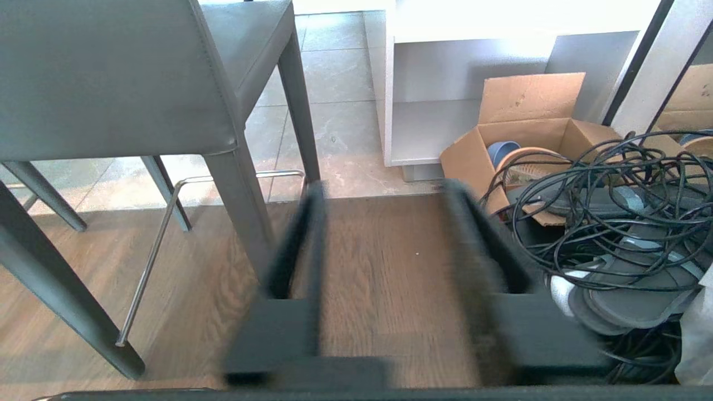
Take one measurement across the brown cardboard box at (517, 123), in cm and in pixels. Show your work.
Real size ≈ 35.9 cm
Edge pixels: (441, 153), (575, 101)
Size in pixels = √((575 - 441)² + (153 - 101)²) = 144 px
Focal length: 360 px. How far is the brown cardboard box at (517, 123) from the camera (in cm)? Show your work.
Distance = focal length · real size / size in pixels = 360 · 35.9 / 144 = 89.8 cm
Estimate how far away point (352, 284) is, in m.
0.89
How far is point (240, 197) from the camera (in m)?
0.43
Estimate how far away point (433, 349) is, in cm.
76.2
